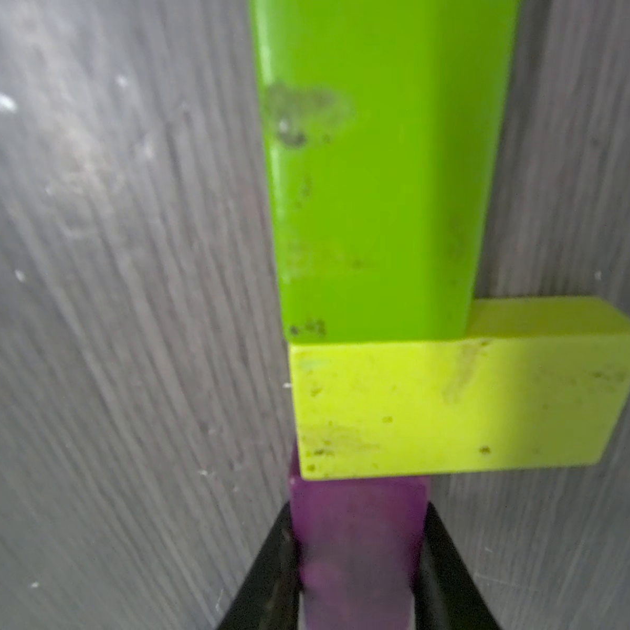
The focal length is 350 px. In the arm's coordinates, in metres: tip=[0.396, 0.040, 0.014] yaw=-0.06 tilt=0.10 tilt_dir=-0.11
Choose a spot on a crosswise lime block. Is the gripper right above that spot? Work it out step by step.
Crosswise lime block: at (459, 403)
Spot straight below the gripper: (365, 518)
Offset right in the image ≈ 0.014 m
Offset up in the image ≈ 0.049 m
Image right, in the arm's axes = (cos(yaw), sin(yaw)) = (cos(-0.06), sin(-0.06)) = (0.998, -0.060)
Image up, in the arm's axes = (-sin(yaw), cos(yaw)) = (0.060, 0.998)
Move = offset right * image right + offset up * image up = 0.014 * (0.998, -0.060) + 0.049 * (0.060, 0.998) = (0.017, 0.048) m
Target = tip + move = (0.396, 0.040) + (0.017, 0.048) = (0.413, 0.088) m
Length of the move = sqrt(0.017^2 + 0.048^2) = 0.051 m
Lined up (within 0.02 m)? 0.051 >= 0.02, so no
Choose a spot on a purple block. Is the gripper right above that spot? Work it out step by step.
Purple block: at (355, 502)
Spot straight below the gripper: (365, 518)
Offset right in the image ≈ -0.003 m
Offset up in the image ≈ 0.024 m
Image right, in the arm's axes = (cos(yaw), sin(yaw)) = (cos(-0.06), sin(-0.06)) = (0.998, -0.060)
Image up, in the arm's axes = (-sin(yaw), cos(yaw)) = (0.060, 0.998)
Move = offset right * image right + offset up * image up = -0.003 * (0.998, -0.060) + 0.024 * (0.060, 0.998) = (-0.002, 0.024) m
Target = tip + move = (0.396, 0.040) + (-0.002, 0.024) = (0.394, 0.064) m
Length of the move = sqrt((-0.002)^2 + 0.024^2) = 0.024 m
Lined up (within 0.02 m)? 0.024 >= 0.02, so no
